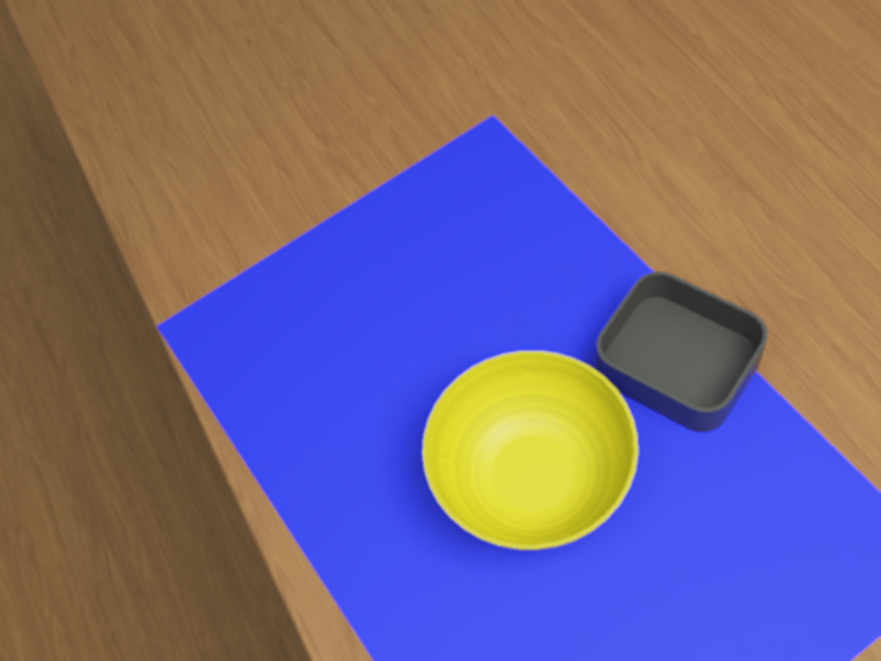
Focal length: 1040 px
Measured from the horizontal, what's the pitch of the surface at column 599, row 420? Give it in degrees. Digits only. 54
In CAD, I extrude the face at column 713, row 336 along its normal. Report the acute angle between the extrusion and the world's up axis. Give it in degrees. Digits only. 0
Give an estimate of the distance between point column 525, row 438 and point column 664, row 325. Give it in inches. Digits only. 6.0
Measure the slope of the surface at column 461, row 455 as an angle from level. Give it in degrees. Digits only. 46
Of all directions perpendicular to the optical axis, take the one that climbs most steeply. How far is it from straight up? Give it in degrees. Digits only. 59
